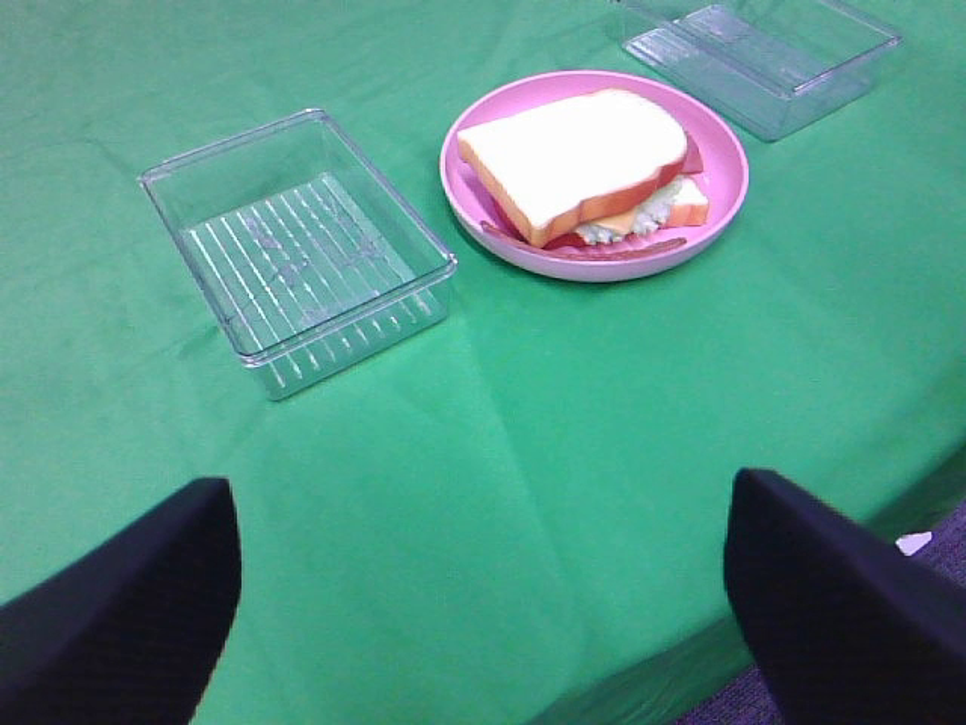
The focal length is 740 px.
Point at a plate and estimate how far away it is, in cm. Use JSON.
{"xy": [661, 249], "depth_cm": 46.5}
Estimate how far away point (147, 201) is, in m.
0.543
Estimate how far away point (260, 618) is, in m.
0.351
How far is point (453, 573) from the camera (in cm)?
36.3
